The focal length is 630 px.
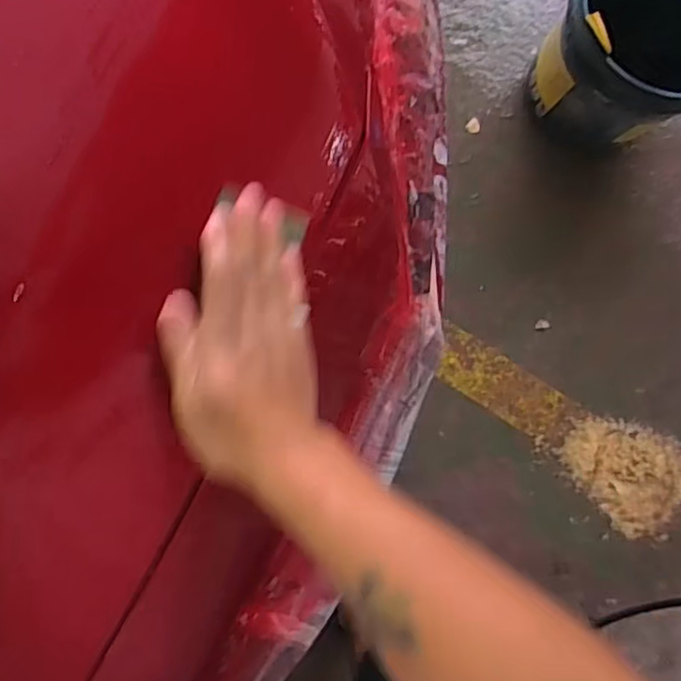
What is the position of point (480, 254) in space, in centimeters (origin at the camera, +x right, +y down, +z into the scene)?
(29.6, -18.7, 135.6)

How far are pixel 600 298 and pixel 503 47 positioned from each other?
0.59m

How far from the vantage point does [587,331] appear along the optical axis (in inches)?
52.17

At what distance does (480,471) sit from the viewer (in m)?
1.31

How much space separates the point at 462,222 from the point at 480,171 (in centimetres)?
11.5

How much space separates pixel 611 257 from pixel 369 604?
45.53 inches

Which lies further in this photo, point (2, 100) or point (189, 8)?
point (189, 8)

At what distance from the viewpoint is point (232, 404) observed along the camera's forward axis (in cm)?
38.3

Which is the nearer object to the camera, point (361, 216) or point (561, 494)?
point (361, 216)

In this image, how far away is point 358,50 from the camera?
1.580 feet

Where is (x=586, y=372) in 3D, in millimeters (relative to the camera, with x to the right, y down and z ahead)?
(503, 64, 1332)

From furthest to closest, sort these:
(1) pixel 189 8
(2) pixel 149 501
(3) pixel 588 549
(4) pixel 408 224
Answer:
(3) pixel 588 549 > (2) pixel 149 501 > (4) pixel 408 224 > (1) pixel 189 8

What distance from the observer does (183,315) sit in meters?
0.40

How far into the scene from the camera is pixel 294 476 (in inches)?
14.83

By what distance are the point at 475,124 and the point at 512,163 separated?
0.376ft

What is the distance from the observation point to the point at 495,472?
131.1 centimetres

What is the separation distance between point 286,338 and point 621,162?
117.6 cm

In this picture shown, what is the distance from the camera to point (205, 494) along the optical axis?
0.45 meters

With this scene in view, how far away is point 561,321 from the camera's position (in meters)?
1.33

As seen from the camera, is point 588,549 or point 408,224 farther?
point 588,549

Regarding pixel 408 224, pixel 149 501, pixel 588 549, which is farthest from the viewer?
pixel 588 549

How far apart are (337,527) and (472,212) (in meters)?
1.10

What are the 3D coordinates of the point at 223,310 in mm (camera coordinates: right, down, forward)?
(-77, -20, 401)
